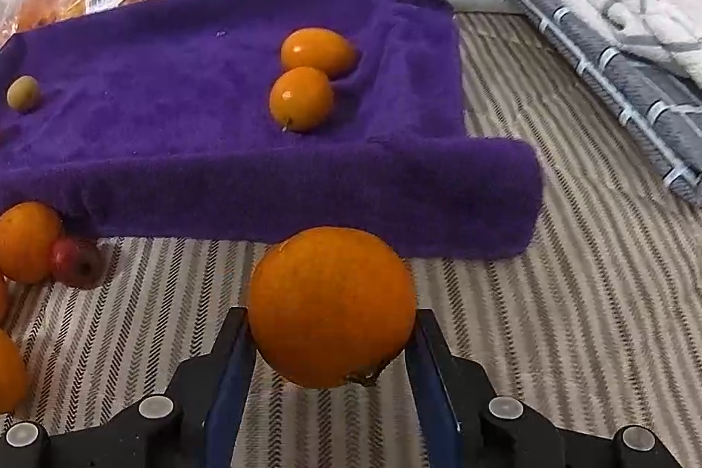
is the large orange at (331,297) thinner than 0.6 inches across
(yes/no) no
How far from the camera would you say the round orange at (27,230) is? In camera coordinates, the round orange at (27,230) has a depth of 6.6 inches.
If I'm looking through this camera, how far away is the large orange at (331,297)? Seen from the camera, the large orange at (331,297) lies at a depth of 3.9 inches.
